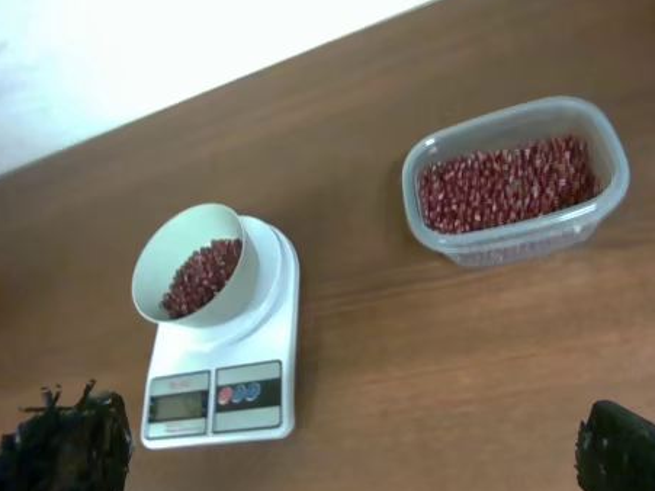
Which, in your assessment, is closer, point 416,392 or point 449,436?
point 449,436

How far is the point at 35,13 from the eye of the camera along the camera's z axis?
63.8 centimetres

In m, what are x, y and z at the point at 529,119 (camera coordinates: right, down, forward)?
(0.165, -0.103, 0.375)

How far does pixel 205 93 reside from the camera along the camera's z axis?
73.6cm

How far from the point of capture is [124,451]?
97 millimetres

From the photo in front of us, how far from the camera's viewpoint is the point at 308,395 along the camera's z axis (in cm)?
40.8

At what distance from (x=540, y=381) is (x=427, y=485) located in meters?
0.112

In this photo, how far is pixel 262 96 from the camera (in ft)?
2.193

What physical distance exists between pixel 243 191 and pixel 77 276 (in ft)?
0.820

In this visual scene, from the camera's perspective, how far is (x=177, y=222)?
0.471 metres

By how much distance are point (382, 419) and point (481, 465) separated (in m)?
0.082

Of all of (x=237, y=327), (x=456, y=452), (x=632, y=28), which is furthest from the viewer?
(x=632, y=28)

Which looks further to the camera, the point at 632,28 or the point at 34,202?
the point at 34,202

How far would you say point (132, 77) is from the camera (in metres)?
0.718

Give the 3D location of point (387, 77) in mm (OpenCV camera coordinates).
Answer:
(74, -208, 580)

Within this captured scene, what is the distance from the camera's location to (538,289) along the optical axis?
369 mm

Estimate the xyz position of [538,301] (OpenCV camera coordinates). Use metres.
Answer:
(0.168, 0.045, 0.365)

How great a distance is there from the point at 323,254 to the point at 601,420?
39.9 centimetres

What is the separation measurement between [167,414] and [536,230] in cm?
35.5

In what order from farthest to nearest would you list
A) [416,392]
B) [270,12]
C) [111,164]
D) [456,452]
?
1. [111,164]
2. [270,12]
3. [416,392]
4. [456,452]

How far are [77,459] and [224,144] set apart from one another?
0.599 metres

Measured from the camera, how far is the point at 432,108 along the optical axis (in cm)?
52.0

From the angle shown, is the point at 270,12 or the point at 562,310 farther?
the point at 270,12
